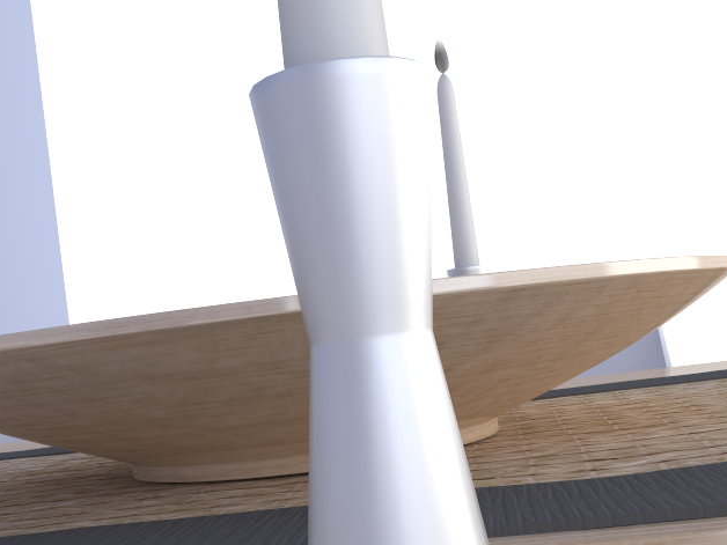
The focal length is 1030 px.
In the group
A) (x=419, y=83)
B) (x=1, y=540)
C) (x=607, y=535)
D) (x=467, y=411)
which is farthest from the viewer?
(x=467, y=411)

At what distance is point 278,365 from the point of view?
1.31ft

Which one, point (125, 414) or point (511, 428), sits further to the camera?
point (511, 428)

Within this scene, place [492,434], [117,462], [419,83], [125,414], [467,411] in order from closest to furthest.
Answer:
[419,83]
[125,414]
[467,411]
[492,434]
[117,462]

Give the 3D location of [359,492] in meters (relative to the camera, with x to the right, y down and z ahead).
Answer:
(0.00, 0.05, 0.21)

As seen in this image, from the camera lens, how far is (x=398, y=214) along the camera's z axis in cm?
22

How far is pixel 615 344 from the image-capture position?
50cm

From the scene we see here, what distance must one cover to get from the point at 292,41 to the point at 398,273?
57mm

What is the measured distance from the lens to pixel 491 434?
570 millimetres

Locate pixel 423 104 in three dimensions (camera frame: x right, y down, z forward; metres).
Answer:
(0.01, -0.04, 0.23)

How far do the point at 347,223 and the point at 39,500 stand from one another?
383mm

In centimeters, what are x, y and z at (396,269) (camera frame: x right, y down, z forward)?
(1, 0, 22)

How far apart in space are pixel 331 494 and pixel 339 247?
0.05m

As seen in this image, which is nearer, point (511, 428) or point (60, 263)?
point (511, 428)

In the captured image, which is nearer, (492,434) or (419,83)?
(419,83)

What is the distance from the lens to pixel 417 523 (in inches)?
8.3

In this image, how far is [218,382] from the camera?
1.34 feet

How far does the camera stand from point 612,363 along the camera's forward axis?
4.30ft

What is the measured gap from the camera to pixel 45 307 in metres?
3.17

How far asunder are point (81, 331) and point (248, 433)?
11 cm

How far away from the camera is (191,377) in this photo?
0.40 metres

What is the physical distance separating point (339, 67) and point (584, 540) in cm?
16

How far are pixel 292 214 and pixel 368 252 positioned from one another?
2 cm
